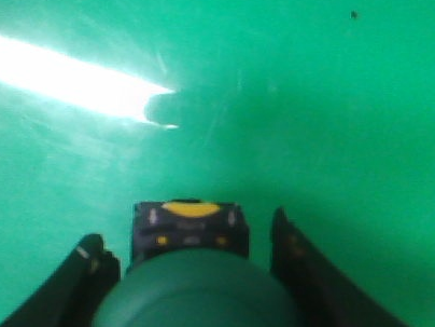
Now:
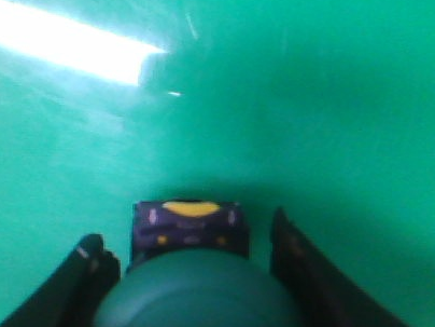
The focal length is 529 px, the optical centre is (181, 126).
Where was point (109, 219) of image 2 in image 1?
[88, 230]
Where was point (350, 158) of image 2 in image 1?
[296, 176]
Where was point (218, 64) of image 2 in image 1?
[184, 95]
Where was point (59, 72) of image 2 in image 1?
[48, 102]
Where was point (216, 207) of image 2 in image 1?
moved
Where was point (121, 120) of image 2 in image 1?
[100, 143]
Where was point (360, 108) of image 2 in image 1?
[303, 134]
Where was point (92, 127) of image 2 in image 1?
[75, 149]
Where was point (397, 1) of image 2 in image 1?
[332, 45]
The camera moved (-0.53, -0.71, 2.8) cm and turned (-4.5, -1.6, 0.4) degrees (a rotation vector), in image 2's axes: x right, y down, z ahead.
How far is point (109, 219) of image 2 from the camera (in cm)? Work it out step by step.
Same point in image 1: (88, 230)
Lens distortion: small
With the camera's turn undone = (88, 230) rotated by (4.5, 1.6, -0.4) degrees = (105, 188)
Disparity in y = 188 - 219 = -31 px
Pixels from centre = 188 - 126 = 62 px
Depth = (focal length * move down - pixels from centre * move ahead) / disparity = (529 * (-0.71) - 62 * 2.8) / (-31) = (-375.59 - 173.6) / (-31) = -549.19 / (-31) = 17.7 cm
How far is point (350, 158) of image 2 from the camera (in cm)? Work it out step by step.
Same point in image 1: (296, 176)
Lens distortion: small
With the camera's turn undone = (296, 176) rotated by (4.5, 1.6, -0.4) degrees = (311, 134)
Disparity in x = 311 - 350 = -39 px
Pixels from centre = 311 - 181 = 130 px
Depth = (focal length * move right - pixels from centre * move ahead) / disparity = (529 * (-0.53) - 130 * 2.8) / (-39) = (-280.37 - 364) / (-39) = -644.37 / (-39) = 16.5 cm
